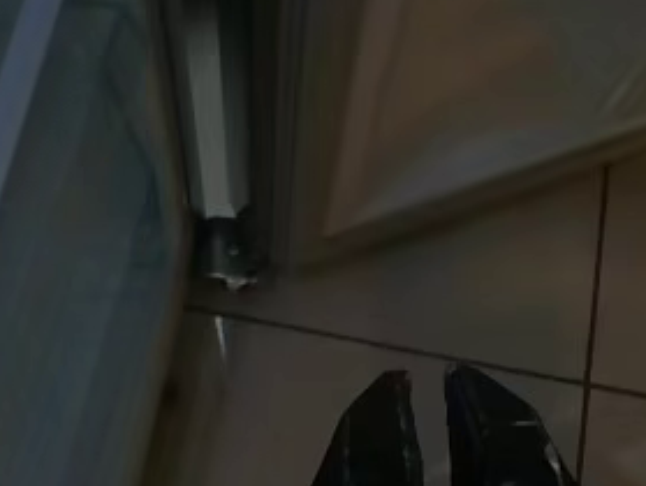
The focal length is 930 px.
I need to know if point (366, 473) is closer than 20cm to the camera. yes
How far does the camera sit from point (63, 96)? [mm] 309
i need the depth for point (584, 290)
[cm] 65.2
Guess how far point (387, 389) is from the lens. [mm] 99
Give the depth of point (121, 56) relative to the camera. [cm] 34.0
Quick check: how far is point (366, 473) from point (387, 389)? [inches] 0.8
